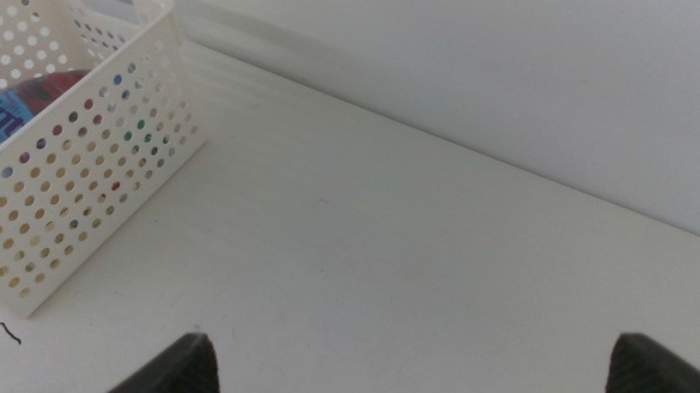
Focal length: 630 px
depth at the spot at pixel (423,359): 43.9 centimetres
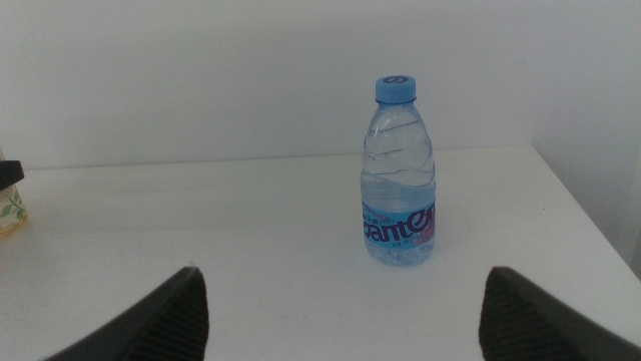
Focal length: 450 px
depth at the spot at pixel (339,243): 44.2 centimetres
